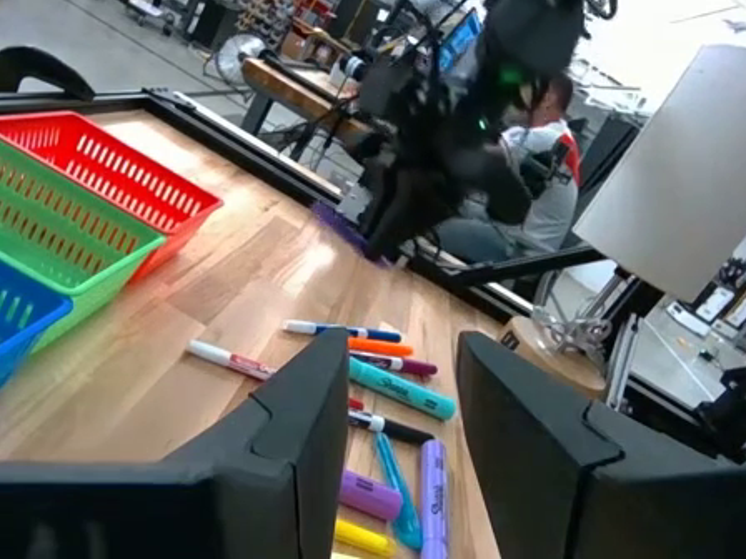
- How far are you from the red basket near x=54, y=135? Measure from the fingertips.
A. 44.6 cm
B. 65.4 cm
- A. 44.6 cm
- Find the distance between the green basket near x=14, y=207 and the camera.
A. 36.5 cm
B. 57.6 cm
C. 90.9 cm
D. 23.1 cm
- A. 36.5 cm
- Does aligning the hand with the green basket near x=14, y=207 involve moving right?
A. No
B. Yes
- A. No
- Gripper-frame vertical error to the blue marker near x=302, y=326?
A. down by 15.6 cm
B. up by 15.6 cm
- A. down by 15.6 cm
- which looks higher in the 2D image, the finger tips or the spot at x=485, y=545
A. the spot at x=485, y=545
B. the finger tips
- B. the finger tips
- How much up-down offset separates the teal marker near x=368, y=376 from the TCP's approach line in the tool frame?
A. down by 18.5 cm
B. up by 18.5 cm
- A. down by 18.5 cm
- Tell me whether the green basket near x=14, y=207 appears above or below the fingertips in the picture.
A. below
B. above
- B. above
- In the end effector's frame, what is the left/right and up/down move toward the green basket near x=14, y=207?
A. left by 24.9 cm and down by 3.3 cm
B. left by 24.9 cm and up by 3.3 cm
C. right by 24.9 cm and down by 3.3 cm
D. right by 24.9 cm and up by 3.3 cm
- A. left by 24.9 cm and down by 3.3 cm
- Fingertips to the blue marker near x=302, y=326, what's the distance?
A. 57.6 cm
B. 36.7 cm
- B. 36.7 cm
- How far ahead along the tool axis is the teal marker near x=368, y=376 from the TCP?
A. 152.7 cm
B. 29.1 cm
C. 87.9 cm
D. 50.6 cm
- B. 29.1 cm
